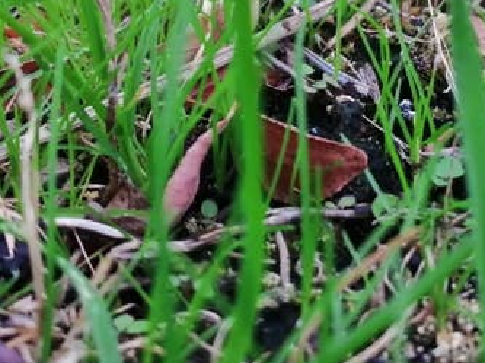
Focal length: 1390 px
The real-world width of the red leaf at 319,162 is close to 19 mm.
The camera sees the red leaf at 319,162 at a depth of 396 mm.
